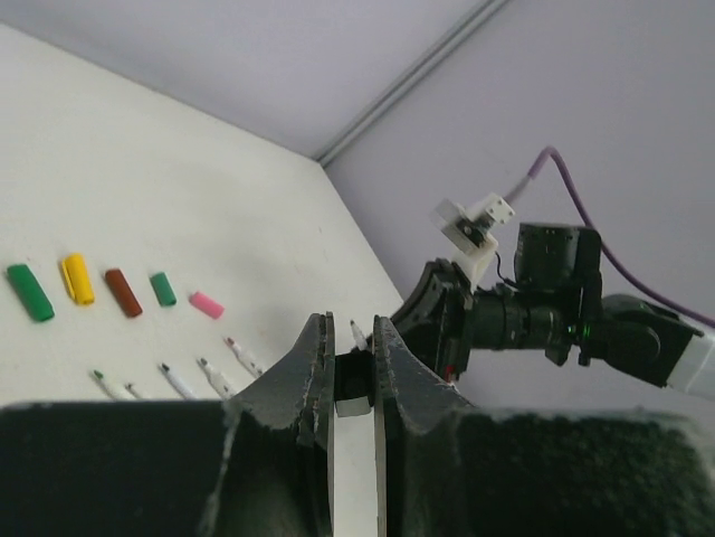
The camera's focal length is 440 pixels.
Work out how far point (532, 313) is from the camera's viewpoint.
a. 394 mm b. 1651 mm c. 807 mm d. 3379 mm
a
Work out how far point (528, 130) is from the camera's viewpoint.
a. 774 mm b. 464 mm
a
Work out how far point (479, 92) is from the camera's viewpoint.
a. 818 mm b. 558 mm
a
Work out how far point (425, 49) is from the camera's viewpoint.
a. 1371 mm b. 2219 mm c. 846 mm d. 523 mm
c
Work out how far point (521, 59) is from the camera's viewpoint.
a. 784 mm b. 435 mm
a
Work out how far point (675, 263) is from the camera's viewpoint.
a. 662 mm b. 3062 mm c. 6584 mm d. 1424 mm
a
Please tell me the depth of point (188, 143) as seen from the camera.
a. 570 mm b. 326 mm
a
